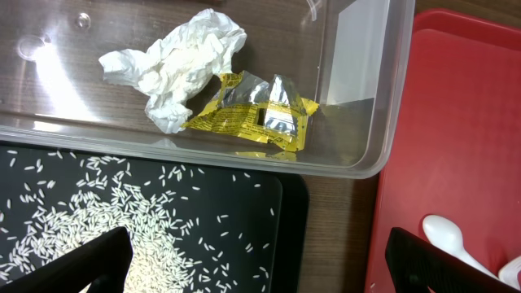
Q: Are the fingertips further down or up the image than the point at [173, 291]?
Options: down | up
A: up
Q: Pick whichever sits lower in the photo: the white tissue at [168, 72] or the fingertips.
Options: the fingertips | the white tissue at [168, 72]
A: the fingertips
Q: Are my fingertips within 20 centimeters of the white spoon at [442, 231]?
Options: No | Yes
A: No
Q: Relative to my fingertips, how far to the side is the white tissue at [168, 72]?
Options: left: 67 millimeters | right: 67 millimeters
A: left: 67 millimeters
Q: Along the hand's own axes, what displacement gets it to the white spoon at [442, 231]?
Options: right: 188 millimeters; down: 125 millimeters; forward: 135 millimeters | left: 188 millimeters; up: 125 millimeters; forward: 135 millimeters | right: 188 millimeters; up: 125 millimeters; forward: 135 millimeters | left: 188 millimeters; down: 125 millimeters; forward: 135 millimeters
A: right: 188 millimeters; down: 125 millimeters; forward: 135 millimeters
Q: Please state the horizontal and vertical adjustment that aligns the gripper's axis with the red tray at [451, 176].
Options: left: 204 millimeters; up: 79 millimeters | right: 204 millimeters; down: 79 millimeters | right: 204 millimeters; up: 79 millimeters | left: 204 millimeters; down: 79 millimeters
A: right: 204 millimeters; down: 79 millimeters
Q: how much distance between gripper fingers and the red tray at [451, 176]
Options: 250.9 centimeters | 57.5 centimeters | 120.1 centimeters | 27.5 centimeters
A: 27.5 centimeters
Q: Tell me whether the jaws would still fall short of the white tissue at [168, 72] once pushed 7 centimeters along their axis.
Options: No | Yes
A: Yes
